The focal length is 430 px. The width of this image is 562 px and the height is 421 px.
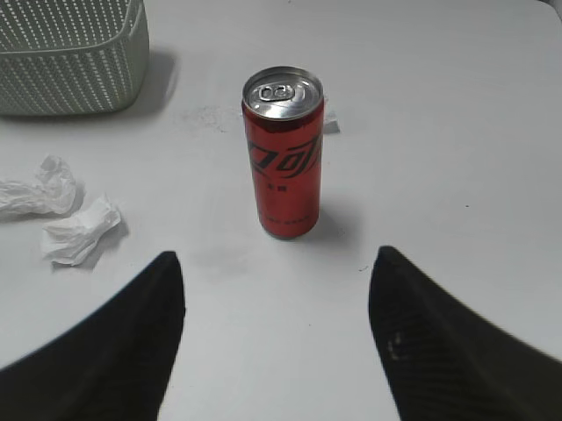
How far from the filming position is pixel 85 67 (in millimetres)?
426

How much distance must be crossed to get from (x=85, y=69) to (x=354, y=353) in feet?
1.188

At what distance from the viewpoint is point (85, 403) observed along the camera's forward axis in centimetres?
6.1

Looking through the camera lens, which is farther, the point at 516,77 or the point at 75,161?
the point at 516,77

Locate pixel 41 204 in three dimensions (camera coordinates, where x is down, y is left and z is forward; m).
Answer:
(0.009, 0.218, 0.393)

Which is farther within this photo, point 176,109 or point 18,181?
point 176,109

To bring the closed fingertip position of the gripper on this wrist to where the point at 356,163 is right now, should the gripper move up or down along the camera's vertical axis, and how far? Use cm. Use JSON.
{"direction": "up", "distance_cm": 5.7}

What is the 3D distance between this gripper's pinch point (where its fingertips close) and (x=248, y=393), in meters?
0.218

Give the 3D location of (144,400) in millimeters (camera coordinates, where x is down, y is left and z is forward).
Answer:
(42, 28, 88)

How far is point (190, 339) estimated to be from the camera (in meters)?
0.331

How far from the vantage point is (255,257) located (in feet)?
1.222

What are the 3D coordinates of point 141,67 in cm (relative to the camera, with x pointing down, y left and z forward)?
(-14.5, 16.1, 49.6)

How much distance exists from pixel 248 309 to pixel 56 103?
321 millimetres

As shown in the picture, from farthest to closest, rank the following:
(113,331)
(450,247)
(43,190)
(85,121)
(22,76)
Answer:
(85,121), (22,76), (43,190), (450,247), (113,331)

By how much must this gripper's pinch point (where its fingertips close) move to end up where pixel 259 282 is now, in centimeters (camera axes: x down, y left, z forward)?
(4.8, 1.8, 23.7)

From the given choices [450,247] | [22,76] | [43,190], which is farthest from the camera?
[22,76]

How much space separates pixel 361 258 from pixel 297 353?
9.7 centimetres

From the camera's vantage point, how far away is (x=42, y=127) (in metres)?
0.488

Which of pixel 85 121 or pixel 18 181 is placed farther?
pixel 85 121

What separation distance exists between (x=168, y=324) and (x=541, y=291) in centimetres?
33.5

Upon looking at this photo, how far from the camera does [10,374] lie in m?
0.067

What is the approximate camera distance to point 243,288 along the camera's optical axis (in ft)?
1.164

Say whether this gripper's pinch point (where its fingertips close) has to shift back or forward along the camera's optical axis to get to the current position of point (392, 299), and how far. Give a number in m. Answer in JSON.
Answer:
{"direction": "back", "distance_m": 0.018}

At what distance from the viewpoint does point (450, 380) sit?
7.4 centimetres

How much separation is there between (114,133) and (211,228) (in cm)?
17.6

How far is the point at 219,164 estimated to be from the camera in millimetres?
442
